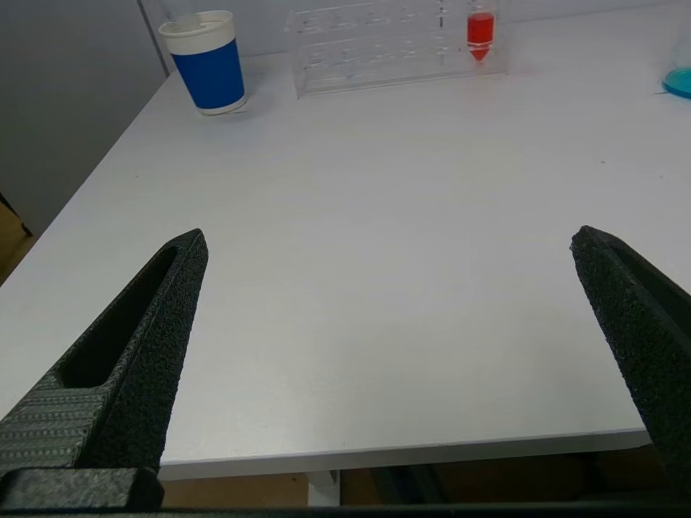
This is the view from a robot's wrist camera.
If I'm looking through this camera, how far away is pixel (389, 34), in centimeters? Around 56.1 cm.
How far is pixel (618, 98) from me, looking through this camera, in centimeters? Close to 41.3 cm.
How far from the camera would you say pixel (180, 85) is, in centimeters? Roughly 59.2 cm.
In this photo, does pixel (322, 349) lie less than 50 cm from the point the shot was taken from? yes
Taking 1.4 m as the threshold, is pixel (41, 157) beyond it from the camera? no
